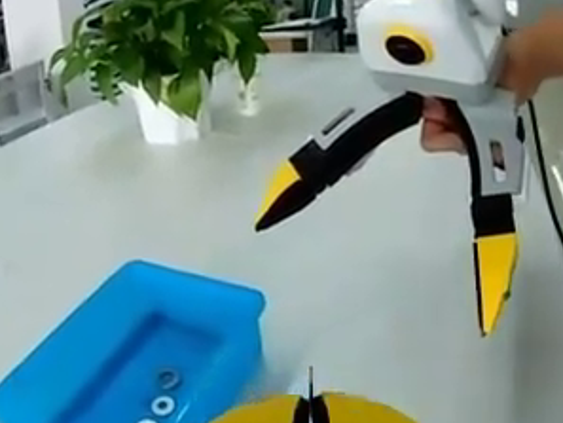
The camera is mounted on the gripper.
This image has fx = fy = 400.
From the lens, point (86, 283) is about 36.1 cm away.
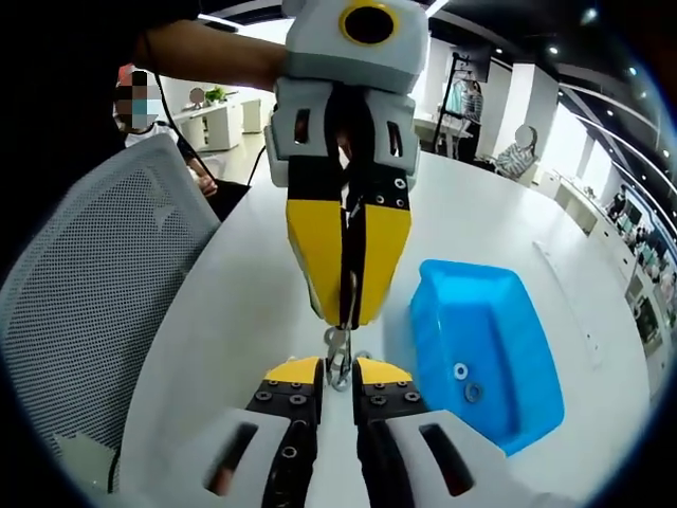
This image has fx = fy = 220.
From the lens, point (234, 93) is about 281.6 cm away.
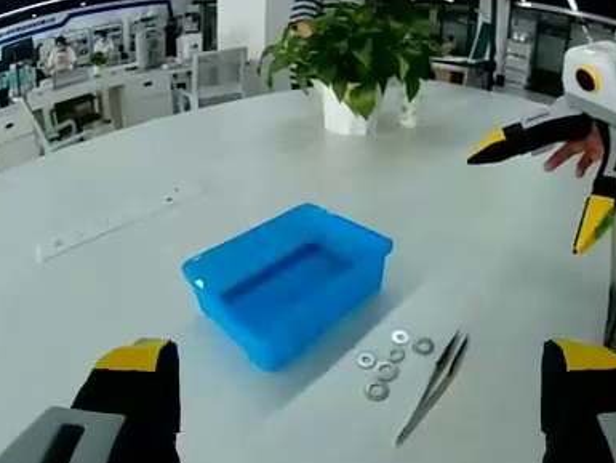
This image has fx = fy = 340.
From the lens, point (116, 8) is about 434.6 cm away.
